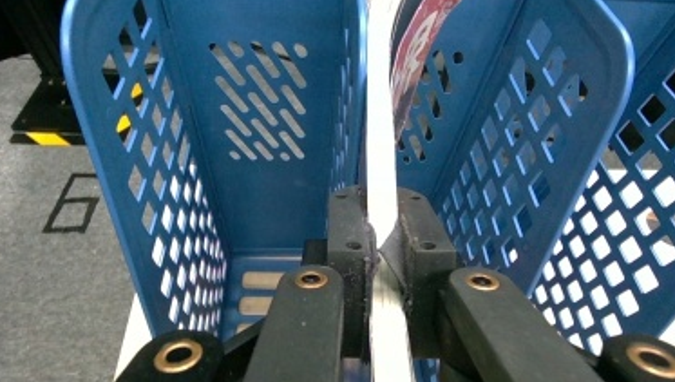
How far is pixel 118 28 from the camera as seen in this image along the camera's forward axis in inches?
5.27

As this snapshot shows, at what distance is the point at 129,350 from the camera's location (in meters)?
0.308

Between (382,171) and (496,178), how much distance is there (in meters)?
0.131

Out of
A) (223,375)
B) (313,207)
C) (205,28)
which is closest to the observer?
(223,375)

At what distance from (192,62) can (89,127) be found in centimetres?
9.3

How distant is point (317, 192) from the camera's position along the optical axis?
29.2 centimetres

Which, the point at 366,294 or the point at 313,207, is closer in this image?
the point at 366,294

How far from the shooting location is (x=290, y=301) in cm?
6.8

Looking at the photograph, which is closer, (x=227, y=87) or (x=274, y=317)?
(x=274, y=317)

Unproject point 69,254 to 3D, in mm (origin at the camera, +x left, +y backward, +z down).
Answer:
(707, -1033, 167)

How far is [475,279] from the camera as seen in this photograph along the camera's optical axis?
0.074 m

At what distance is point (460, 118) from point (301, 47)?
0.340ft

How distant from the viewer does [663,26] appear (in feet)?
0.640

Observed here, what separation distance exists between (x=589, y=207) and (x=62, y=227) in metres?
1.243

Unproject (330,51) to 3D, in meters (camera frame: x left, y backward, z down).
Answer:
(0.004, -0.202, -0.071)

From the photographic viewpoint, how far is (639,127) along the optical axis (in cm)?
21.3

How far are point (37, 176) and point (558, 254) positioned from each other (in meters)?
1.390

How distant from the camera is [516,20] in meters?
0.187

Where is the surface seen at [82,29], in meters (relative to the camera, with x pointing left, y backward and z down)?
(0.072, -0.112, -0.045)

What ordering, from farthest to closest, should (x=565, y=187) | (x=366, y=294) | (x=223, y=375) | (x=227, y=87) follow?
(x=227, y=87) > (x=565, y=187) > (x=366, y=294) > (x=223, y=375)

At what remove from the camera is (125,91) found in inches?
5.56

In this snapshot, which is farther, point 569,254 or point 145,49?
point 569,254

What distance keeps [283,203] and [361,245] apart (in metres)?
0.220
